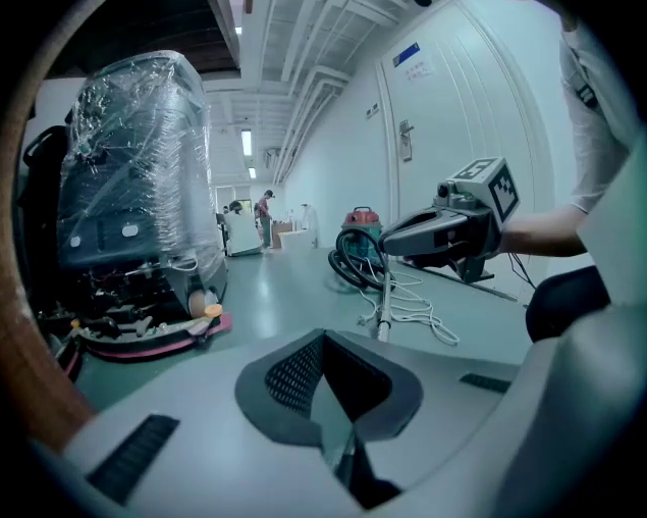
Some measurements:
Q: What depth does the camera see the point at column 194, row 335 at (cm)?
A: 34.7 cm.
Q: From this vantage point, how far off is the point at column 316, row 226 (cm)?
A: 311.9 cm.
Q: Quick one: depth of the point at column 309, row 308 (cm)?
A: 66.2 cm.
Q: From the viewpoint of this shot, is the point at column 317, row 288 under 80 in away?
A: Yes.
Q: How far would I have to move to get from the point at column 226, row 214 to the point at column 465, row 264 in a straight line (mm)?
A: 2285 mm.
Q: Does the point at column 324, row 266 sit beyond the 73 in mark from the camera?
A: No.
